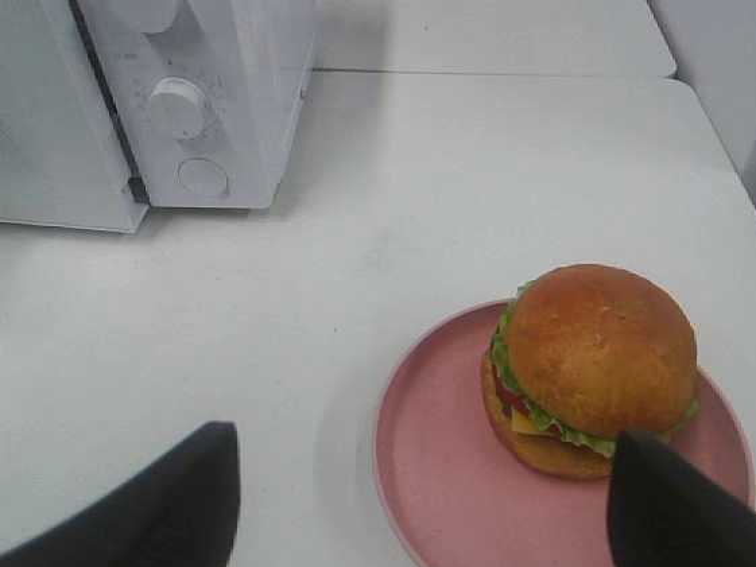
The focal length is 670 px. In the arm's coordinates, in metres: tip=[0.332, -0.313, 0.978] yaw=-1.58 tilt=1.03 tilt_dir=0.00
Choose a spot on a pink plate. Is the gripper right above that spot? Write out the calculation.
Pink plate: pixel (445, 527)
Spot straight below the gripper: below the image
Gap right in the image: about 0.009 m
Gap up in the image: about 0.071 m
Image right, in the arm's axes = (cos(yaw), sin(yaw)) = (cos(-1.58), sin(-1.58)) = (-0.009, -1.000)
Image up, in the arm's axes = (-sin(yaw), cos(yaw)) = (1.000, -0.009)
Move = gap right * image right + gap up * image up = 0.009 * (-0.009, -1.000) + 0.071 * (1.000, -0.009) = (0.071, -0.010) m
Target = tip + move = (0.332, -0.313) + (0.071, -0.010) = (0.403, -0.323) m
Length of the move = sqrt(0.071^2 + (-0.010)^2) = 0.072 m
Lined up (within 0.02 m)? 0.072 >= 0.02, so no
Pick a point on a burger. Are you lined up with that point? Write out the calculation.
Burger: pixel (596, 368)
Spot straight below the gripper: below the image
Gap right in the image: about 0.078 m
Gap up in the image: about 0.116 m
Image right, in the arm's axes = (cos(yaw), sin(yaw)) = (cos(-1.58), sin(-1.58)) = (-0.009, -1.000)
Image up, in the arm's axes = (-sin(yaw), cos(yaw)) = (1.000, -0.009)
Move = gap right * image right + gap up * image up = 0.078 * (-0.009, -1.000) + 0.116 * (1.000, -0.009) = (0.115, -0.079) m
Target = tip + move = (0.332, -0.313) + (0.115, -0.079) = (0.447, -0.392) m
Length of the move = sqrt(0.115^2 + (-0.079)^2) = 0.140 m
Lined up (within 0.02 m)? 0.140 >= 0.02, so no
